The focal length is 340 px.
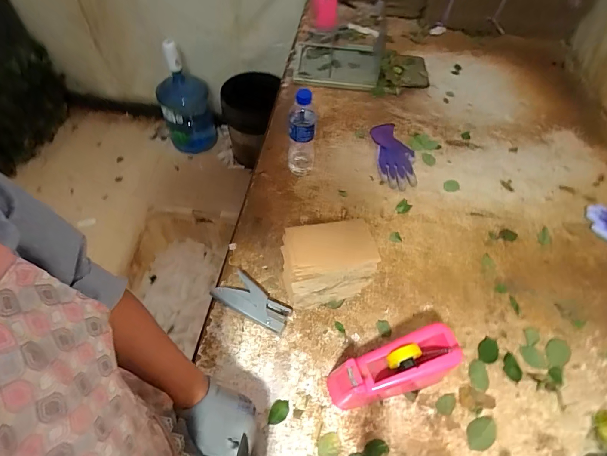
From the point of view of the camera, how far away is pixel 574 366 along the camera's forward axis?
2.039 feet

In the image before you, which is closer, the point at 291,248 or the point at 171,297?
the point at 291,248

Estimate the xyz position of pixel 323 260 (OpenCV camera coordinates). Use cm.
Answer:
(3.3, 5.4, 57.2)

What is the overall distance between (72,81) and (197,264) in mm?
1435

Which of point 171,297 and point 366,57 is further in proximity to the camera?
point 171,297

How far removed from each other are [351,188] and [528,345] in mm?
479

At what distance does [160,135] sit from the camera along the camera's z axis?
1977 mm

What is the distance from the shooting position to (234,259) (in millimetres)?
710

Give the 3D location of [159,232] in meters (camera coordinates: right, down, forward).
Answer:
(-0.554, 0.016, 1.313)

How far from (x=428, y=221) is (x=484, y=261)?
143 mm

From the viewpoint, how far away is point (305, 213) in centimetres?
78.6

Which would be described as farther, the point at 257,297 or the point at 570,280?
the point at 570,280

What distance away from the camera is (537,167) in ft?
3.03

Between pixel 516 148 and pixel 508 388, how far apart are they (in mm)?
671

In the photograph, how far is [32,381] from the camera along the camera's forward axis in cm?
20.7

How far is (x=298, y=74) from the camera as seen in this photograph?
1.01 metres

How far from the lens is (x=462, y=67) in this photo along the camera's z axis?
113.9cm

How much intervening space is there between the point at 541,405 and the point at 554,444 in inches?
2.21

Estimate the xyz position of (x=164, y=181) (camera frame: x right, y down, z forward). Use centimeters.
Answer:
(-76.9, -25.9, 189.7)

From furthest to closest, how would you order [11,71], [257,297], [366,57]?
1. [11,71]
2. [366,57]
3. [257,297]

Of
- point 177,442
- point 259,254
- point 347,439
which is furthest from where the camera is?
point 259,254

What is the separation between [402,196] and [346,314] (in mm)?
337

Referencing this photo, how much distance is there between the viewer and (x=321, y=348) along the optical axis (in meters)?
0.62
